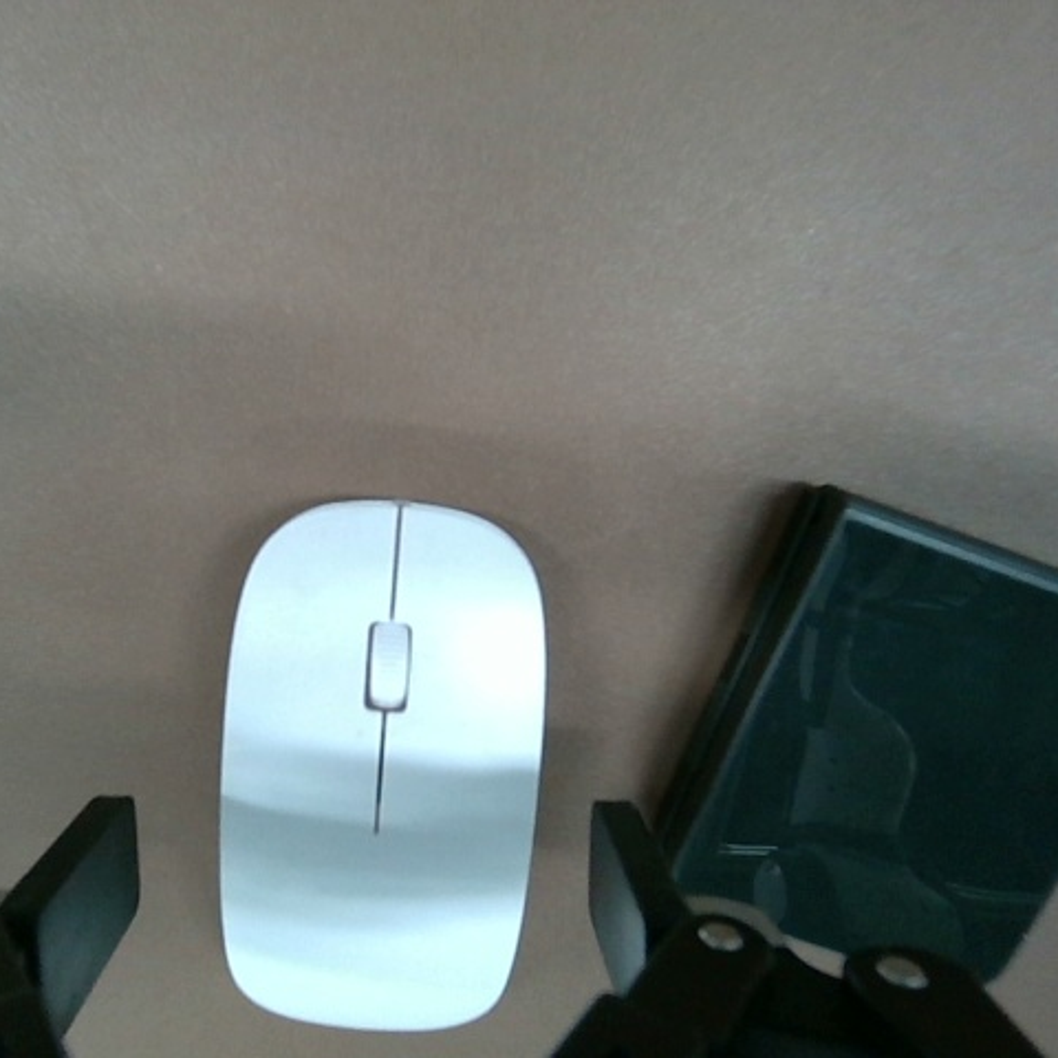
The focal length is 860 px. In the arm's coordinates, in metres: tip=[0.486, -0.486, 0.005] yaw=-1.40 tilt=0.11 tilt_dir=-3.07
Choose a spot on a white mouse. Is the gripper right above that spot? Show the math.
White mouse: at (382, 752)
Spot straight below the gripper: (363, 861)
Offset right in the image ≈ 0.005 m
Offset up in the image ≈ 0.028 m
Image right, in the arm's axes = (cos(yaw), sin(yaw)) = (cos(-1.40), sin(-1.40)) = (0.170, -0.985)
Image up, in the arm's axes = (-sin(yaw), cos(yaw)) = (0.985, 0.170)
Move = offset right × image right + offset up × image up = 0.005 × (0.170, -0.985) + 0.028 × (0.985, 0.170) = (0.028, 0.000) m
New position = tip + move = (0.486, -0.486) + (0.028, 0.000) = (0.514, -0.486) m
Length of the move = √(0.028² + 0.000²) = 0.028 m
Lined up (within 0.02 m)? 0.028 ≥ 0.02, so no
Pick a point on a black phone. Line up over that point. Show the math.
Black phone: at (907, 752)
Spot straight below the gripper: (363, 861)
Offset right in the image ≈ 0.100 m
Offset up in the image ≈ 0.022 m
Image right, in the arm's axes = (cos(yaw), sin(yaw)) = (cos(-1.40), sin(-1.40)) = (0.170, -0.985)
Image up, in the arm's axes = (-sin(yaw), cos(yaw)) = (0.985, 0.170)
Move = offset right × image right + offset up × image up = 0.100 × (0.170, -0.985) + 0.022 × (0.985, 0.170) = (0.039, -0.095) m
New position = tip + move = (0.486, -0.486) + (0.039, -0.095) = (0.525, -0.581) m
Length of the move = √(0.039² + (-0.095)²) = 0.103 m
Lined up before the move (within 0.02 m)? 0.103 ≥ 0.02, so no
